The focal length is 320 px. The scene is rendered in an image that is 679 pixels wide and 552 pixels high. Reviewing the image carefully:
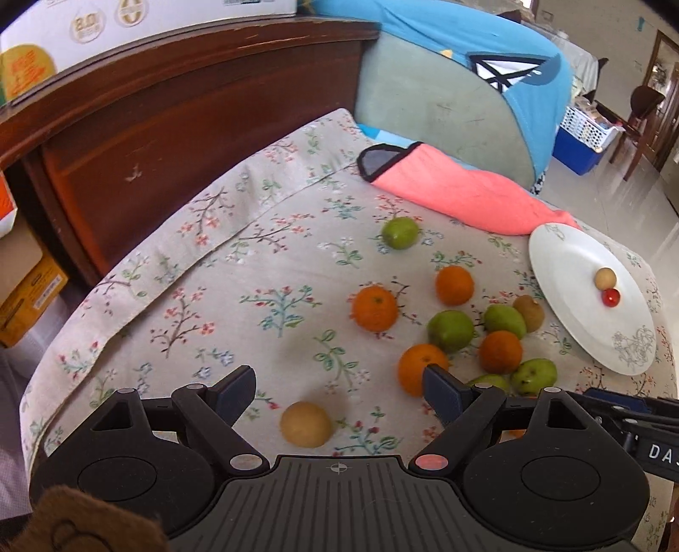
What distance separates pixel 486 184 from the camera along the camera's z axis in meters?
0.343

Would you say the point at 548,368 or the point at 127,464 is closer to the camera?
the point at 127,464

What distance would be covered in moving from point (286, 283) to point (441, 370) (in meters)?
0.153

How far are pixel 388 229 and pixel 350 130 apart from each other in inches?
8.98

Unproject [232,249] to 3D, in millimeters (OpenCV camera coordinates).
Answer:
(-96, -41, 270)

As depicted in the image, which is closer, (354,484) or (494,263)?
(354,484)

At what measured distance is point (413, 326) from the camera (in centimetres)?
23.4

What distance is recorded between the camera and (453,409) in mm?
105

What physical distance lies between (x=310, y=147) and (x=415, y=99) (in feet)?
0.703

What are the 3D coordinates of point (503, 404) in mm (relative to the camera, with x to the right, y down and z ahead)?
(51, 34, 85)

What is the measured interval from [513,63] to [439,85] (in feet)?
0.402

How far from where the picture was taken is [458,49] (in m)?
0.325

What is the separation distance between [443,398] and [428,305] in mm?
139

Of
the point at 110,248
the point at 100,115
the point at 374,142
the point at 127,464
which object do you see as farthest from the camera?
the point at 374,142

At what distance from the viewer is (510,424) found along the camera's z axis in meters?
0.084

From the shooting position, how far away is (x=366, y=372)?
0.209 m

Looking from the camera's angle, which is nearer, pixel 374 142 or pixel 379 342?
pixel 379 342

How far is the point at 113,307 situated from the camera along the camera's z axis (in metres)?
0.194

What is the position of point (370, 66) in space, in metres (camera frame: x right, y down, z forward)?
(0.049, -0.367, 0.413)

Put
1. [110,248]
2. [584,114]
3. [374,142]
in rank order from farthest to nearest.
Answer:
1. [584,114]
2. [374,142]
3. [110,248]

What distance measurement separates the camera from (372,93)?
17.64 inches

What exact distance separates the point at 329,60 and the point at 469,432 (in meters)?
0.431

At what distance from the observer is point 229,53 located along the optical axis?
0.199m
